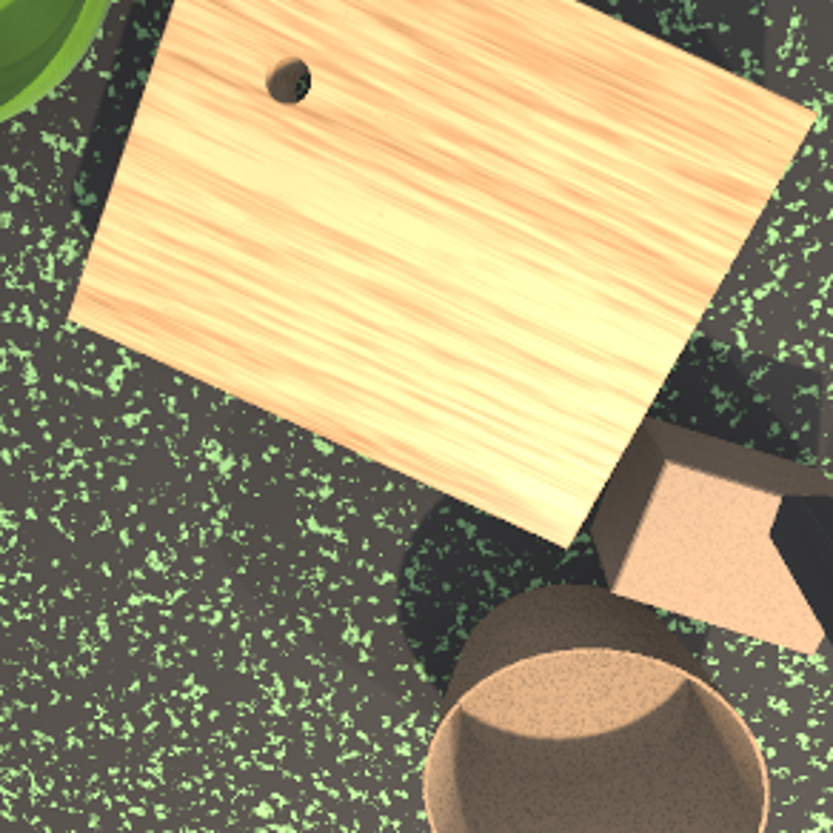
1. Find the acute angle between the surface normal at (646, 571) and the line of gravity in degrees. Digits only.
0
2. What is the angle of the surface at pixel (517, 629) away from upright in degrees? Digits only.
11
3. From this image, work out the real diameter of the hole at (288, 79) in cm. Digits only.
1.3
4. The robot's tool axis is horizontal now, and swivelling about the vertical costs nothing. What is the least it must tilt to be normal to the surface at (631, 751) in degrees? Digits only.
89
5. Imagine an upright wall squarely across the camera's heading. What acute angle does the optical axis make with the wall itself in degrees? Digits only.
19
